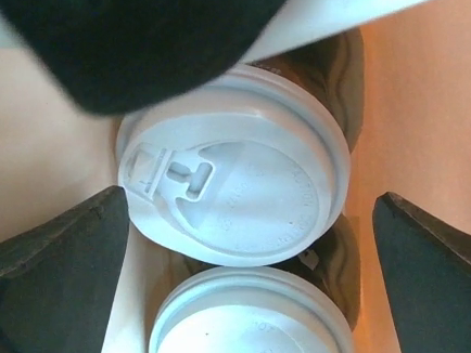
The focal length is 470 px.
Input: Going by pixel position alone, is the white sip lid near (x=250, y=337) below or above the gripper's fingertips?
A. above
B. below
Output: B.
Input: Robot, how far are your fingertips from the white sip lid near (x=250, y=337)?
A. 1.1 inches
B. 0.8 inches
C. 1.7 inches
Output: C.
